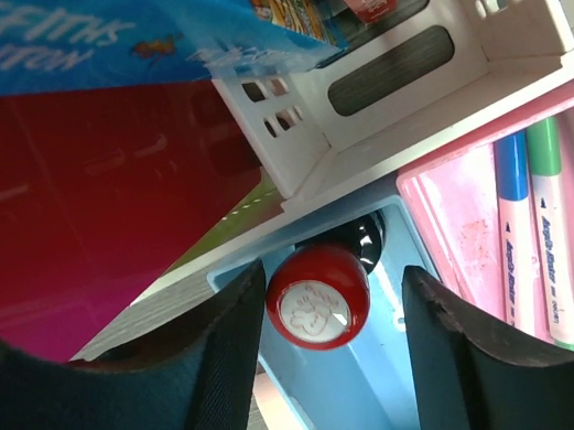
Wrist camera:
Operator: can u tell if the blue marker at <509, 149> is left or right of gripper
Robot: right
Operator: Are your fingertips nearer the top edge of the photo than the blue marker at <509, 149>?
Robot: no
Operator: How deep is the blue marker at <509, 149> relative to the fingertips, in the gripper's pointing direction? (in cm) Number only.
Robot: 5.8
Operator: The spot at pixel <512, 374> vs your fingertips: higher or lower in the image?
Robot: lower
